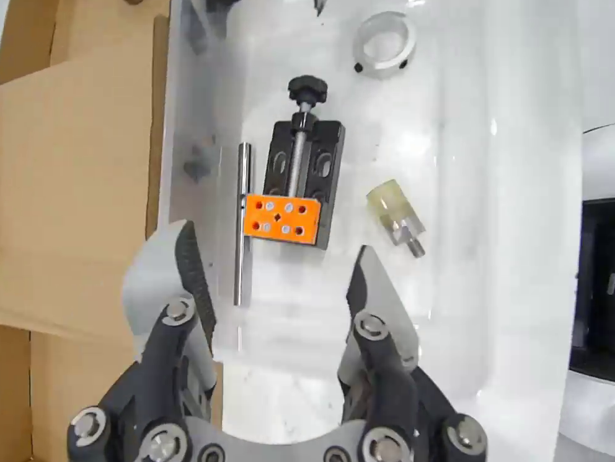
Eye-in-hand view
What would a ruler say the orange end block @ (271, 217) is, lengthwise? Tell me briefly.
In real life, the orange end block @ (271, 217) is about 6 centimeters long.

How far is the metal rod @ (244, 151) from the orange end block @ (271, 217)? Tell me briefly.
The metal rod @ (244, 151) and the orange end block @ (271, 217) are 9 centimeters apart.

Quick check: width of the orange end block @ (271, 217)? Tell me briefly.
The real width of the orange end block @ (271, 217) is roughly 3 centimeters.

